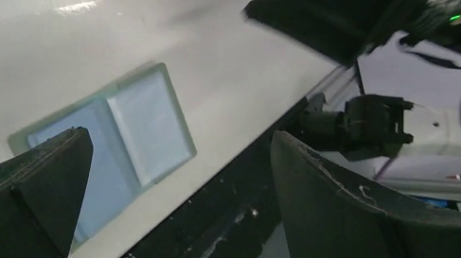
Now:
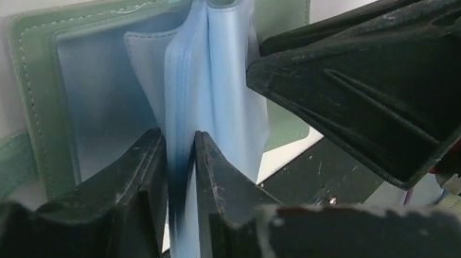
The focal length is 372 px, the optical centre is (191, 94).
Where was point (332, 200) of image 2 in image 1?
[254, 211]
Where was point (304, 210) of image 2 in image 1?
on the gripper
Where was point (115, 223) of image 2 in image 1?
on the gripper
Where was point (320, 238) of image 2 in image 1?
on the gripper
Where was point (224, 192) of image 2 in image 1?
on the gripper
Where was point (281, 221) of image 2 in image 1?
on the gripper
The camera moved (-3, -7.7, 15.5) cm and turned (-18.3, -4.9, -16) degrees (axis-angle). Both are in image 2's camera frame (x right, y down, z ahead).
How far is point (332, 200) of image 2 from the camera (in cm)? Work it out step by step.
Same point in image 1: (254, 211)
Lens distortion: small
Without the rotation = (254, 211) rotated by (18.3, 4.9, 16) degrees = (265, 107)
Disparity in y = 107 − 200 = -93 px
Pixels from centre = 107 − 94 = 13 px
Depth = (focal length × move down − pixels from centre × move ahead) / disparity = (372 × (-7.7) − 13 × 15.5) / (-93) = (-2864.4 − 201.5) / (-93) = -3065.9 / (-93) = 33.0 cm
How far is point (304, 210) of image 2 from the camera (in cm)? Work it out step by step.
Same point in image 1: it moves with the camera, so can't triangulate
Depth by eye ≈ 3.4 cm
